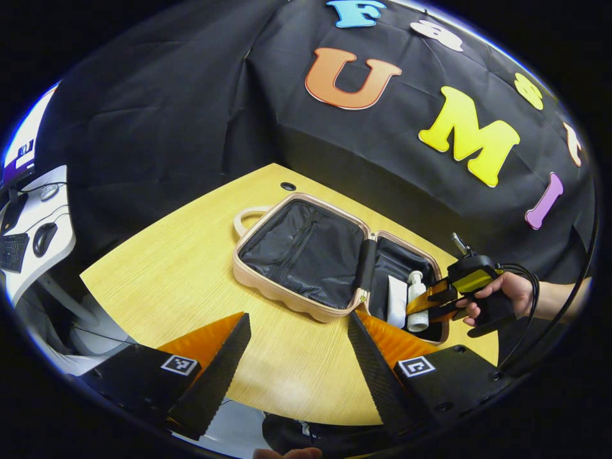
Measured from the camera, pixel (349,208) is 24.7 in away.
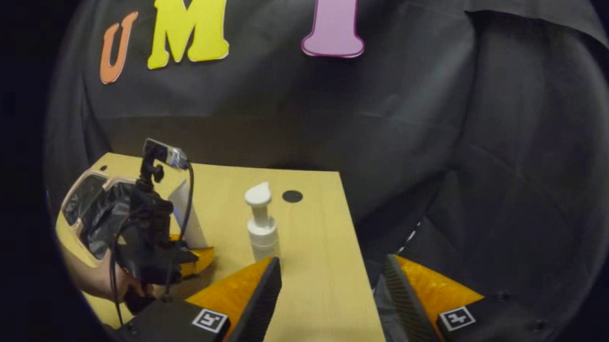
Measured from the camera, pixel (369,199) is 35.6 in away.
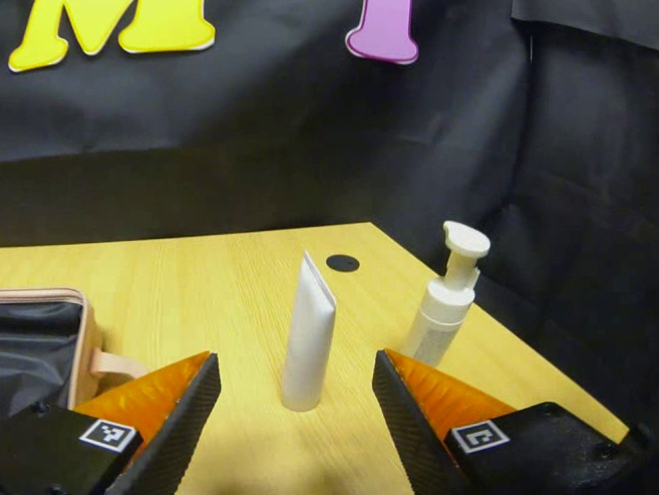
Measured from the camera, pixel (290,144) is 17.9 in away.
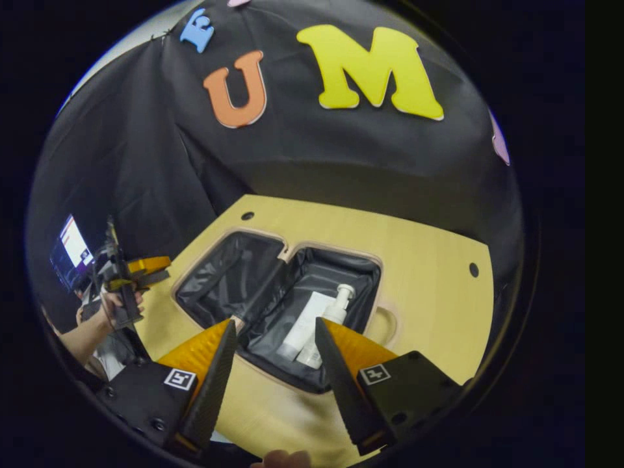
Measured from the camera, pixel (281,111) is 21.5 in away.
